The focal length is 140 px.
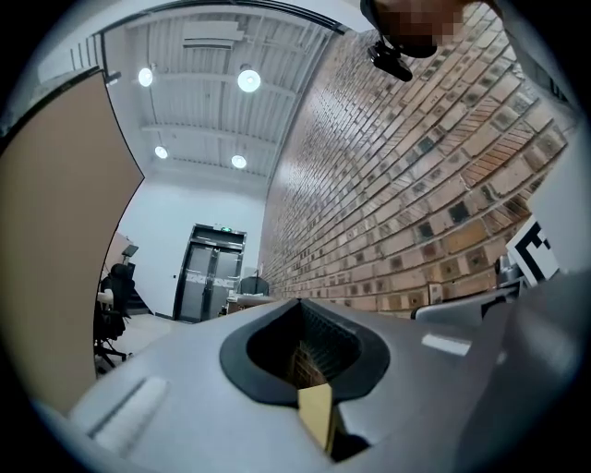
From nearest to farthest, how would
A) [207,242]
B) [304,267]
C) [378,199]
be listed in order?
[378,199] → [304,267] → [207,242]

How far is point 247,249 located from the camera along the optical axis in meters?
4.475

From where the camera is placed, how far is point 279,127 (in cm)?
379.0

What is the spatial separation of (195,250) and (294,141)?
4.167m

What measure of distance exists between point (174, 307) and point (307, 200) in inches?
178.64

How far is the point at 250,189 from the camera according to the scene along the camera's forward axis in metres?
5.365

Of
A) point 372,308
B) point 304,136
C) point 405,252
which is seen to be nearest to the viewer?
point 405,252

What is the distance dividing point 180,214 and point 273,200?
11.211ft

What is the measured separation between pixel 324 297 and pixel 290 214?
1.133 meters

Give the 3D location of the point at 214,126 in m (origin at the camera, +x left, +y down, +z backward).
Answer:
(2.637, -3.546, -3.483)

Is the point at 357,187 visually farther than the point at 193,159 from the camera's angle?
No

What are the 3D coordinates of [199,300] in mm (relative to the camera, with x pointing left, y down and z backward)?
(2786, 1932, -3373)

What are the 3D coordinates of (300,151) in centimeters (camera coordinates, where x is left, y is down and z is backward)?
(-6.9, -116.5, -177.0)

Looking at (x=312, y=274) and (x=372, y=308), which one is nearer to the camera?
(x=372, y=308)

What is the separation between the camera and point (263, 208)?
527.5cm

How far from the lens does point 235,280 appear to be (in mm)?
4020

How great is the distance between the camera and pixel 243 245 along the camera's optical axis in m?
4.503

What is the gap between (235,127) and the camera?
12.053ft

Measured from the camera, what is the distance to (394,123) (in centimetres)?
40.9

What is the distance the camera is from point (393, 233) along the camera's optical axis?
1.348ft

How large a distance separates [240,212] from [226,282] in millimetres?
2451

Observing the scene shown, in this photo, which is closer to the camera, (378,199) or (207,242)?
(378,199)

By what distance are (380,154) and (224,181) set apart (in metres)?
5.848
